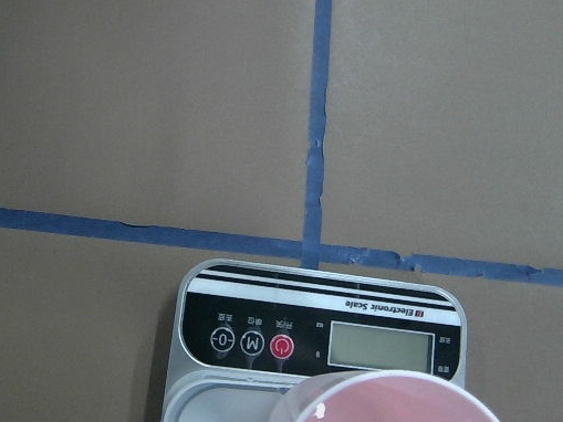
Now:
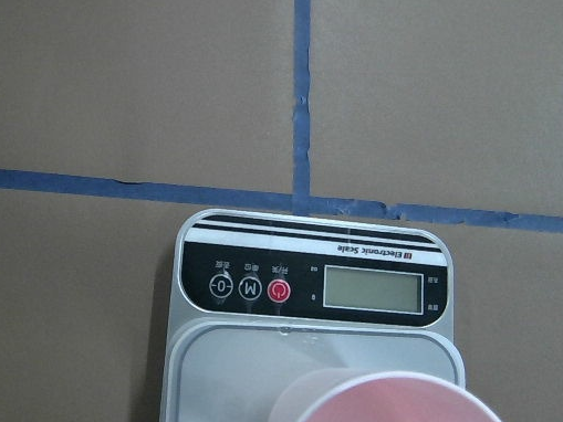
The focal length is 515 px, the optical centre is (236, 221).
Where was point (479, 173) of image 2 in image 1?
[501, 224]
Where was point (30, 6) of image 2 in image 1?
[44, 42]
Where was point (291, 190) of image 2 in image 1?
[301, 237]
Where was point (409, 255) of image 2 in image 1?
[421, 313]
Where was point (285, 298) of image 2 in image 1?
[288, 355]
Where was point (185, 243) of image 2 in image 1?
[188, 294]
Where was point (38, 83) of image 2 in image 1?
[48, 122]
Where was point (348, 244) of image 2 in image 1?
[357, 300]
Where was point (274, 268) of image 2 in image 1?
[278, 323]
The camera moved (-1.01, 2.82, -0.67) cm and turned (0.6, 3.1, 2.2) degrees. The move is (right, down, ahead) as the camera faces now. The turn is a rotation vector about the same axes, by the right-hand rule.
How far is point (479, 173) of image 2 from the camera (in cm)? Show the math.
In image 1: (501, 224)
Lens distortion: small
With the camera's turn undone = (501, 224) rotated by (-0.6, -3.1, -2.2) degrees = (467, 220)
Shift in y = 220 - 173 = 47 px
Pixels from centre = 220 - 221 = -1 px
Depth = (focal length * move down - pixels from centre * move ahead) / shift = (515 * 2.82 - (-1) * (-0.67)) / 47 = (1452.3 - 0.67) / 47 = 1451.63 / 47 = 30.9 cm
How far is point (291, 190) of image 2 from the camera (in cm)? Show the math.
In image 1: (301, 237)
Lens distortion: small
With the camera's turn undone = (301, 237) rotated by (-0.6, -3.1, -2.2) degrees = (274, 240)
Shift in y = 240 - 190 = 50 px
Pixels from centre = 240 - 221 = 19 px
Depth = (focal length * move down - pixels from centre * move ahead) / shift = (515 * 2.82 - 19 * (-0.67)) / 50 = (1452.3 - (-12.73)) / 50 = 1465.03 / 50 = 29.3 cm
